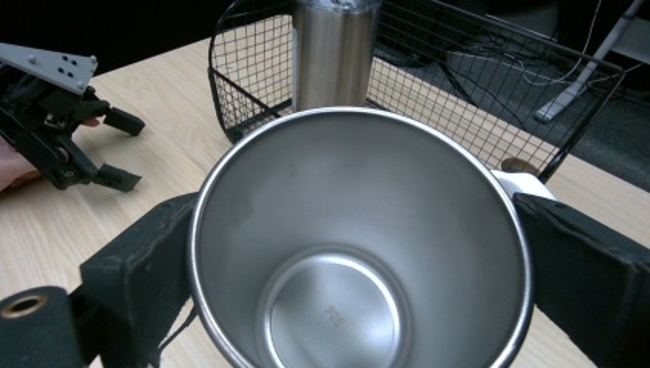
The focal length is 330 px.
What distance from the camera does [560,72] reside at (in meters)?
1.844

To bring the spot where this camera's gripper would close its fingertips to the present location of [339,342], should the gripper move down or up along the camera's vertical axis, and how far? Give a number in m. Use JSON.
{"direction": "down", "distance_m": 0.042}

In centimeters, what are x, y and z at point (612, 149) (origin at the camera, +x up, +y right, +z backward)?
(15.1, 127.5, -146.4)

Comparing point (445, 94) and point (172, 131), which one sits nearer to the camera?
point (172, 131)

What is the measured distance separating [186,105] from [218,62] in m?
0.125

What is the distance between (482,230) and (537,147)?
0.439m

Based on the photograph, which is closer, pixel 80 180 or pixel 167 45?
pixel 80 180

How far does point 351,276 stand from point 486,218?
49 mm

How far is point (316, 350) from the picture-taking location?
100 mm

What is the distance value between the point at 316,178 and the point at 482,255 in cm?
5.3

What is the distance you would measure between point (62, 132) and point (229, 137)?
0.168m

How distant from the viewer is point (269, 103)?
0.489 meters

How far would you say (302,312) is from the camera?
0.106 meters

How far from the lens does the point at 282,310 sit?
10.6cm

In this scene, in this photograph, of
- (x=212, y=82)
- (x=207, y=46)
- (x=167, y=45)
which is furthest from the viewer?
(x=167, y=45)

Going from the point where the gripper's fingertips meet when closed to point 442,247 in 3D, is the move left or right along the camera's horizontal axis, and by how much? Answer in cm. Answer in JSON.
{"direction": "right", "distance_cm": 2.7}

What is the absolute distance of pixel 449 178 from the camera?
9.7 centimetres

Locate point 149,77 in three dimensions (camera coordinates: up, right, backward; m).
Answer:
(0.165, -0.272, -0.514)

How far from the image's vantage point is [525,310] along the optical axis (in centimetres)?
7.5

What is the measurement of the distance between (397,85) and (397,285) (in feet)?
1.594

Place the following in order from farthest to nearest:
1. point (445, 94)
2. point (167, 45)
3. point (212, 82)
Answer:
point (167, 45) > point (445, 94) > point (212, 82)

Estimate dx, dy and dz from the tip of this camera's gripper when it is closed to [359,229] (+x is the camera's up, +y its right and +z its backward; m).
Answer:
(-0.009, 0.003, -0.004)

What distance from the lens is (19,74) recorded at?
28.7 centimetres

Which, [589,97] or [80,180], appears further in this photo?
[589,97]

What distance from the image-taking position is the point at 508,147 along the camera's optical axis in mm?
445

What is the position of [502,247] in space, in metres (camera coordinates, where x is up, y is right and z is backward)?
(-0.016, 0.046, -0.085)

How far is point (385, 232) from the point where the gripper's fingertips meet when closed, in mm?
16
